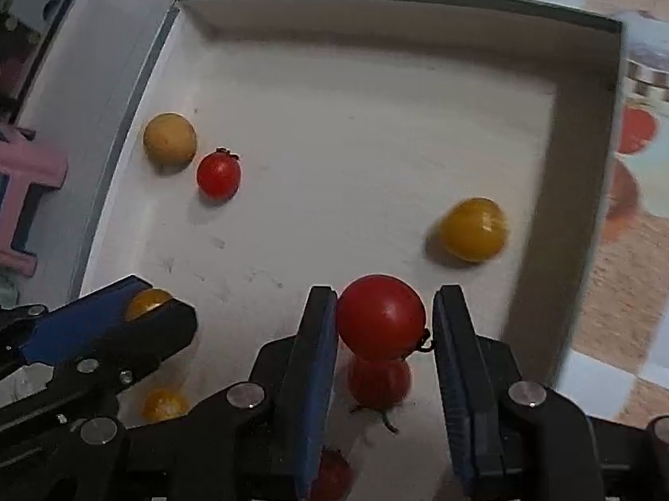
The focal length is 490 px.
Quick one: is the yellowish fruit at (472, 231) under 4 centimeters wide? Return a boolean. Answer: True
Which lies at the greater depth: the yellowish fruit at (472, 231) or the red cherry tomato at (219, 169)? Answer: Between the yellowish fruit at (472, 231) and the red cherry tomato at (219, 169), the greater distance from the camera belongs to the red cherry tomato.
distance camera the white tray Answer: Relative to the camera, the white tray sits at a depth of 20 centimeters.
